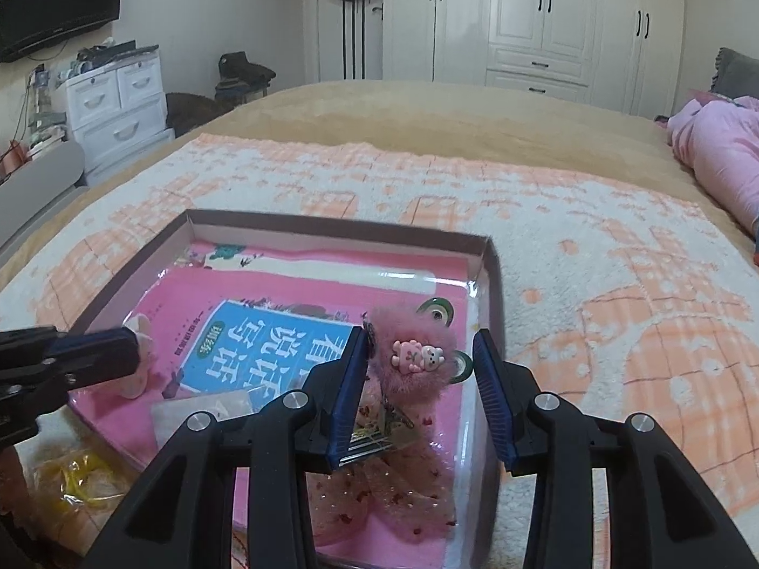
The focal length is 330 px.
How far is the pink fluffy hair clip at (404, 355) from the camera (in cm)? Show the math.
Real size ≈ 2.8 cm
Edge pixels: (372, 357), (454, 353)
Apparent size = √((454 - 372)² + (357 - 353)²) = 82 px
Depth = focal length × real size / apparent size = 330 × 2.8 / 82 = 11.3 cm
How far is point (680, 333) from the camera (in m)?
0.208
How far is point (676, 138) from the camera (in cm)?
69.7
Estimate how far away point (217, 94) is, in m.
1.745
